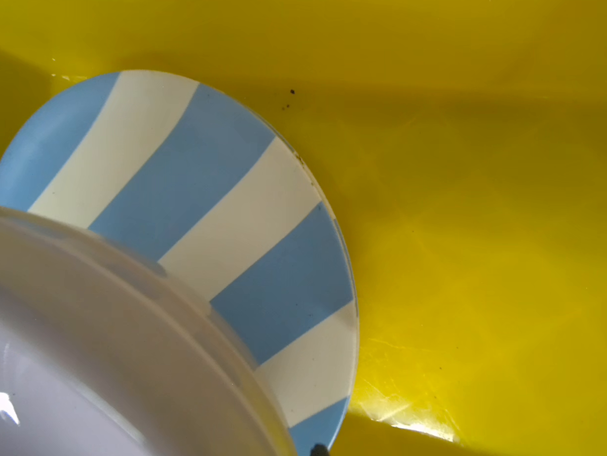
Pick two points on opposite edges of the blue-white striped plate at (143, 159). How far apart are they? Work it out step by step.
True span ≈ 16.9 cm
Opposite edges: (50, 99), (357, 355)
Apparent span = √((357 - 50)² + (355 - 99)²) = 400 px
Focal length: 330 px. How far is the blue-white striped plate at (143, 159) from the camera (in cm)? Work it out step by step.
Distance from the camera = focal length · true span / apparent span = 330 · 16.9 / 400 = 13.9 cm
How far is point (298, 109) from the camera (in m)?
0.165
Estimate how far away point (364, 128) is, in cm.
16.0
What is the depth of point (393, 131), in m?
0.157
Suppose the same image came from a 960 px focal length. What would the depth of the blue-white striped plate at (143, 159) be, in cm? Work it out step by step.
Distance from the camera = focal length · true span / apparent span = 960 · 16.9 / 400 = 40.6 cm
